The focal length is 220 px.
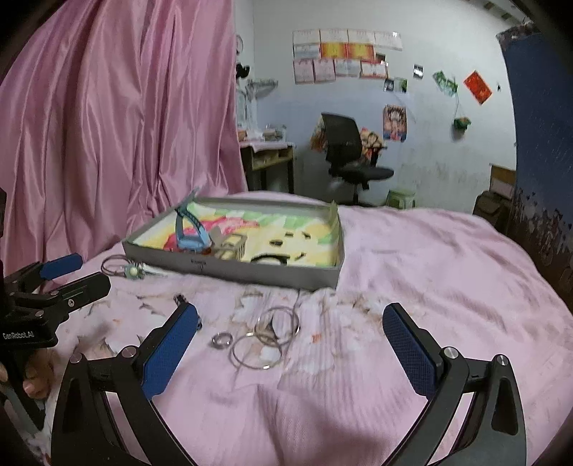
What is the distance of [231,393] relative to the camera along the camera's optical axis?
0.405 feet

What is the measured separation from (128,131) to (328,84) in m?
1.932

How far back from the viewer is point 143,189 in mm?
800

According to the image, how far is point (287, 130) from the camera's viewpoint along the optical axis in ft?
6.667

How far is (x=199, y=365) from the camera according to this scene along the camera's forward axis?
154 mm

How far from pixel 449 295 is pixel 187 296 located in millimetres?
333

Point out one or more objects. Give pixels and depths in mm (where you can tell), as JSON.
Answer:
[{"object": "wooden desk", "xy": [269, 161]}, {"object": "small green plastic stool", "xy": [401, 197], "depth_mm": 1807}, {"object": "black swivel office chair", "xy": [353, 158], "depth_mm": 1852}, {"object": "pink bedspread", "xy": [412, 272], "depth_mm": 283}]

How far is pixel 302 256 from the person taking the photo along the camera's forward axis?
33.5 centimetres

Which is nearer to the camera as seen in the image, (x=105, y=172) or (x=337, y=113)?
(x=105, y=172)

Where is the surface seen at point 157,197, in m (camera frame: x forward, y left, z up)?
(0.832, 0.575, 0.196)

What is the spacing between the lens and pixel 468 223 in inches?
17.63

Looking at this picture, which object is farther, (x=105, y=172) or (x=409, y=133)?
(x=409, y=133)

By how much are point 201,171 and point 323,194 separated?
147.3cm

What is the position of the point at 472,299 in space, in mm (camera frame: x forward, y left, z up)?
(215, -252, -78)

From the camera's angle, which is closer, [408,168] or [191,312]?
[191,312]

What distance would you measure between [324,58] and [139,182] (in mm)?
2118

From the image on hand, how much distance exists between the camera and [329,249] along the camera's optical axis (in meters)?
0.347

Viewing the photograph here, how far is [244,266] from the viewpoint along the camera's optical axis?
26.2 centimetres
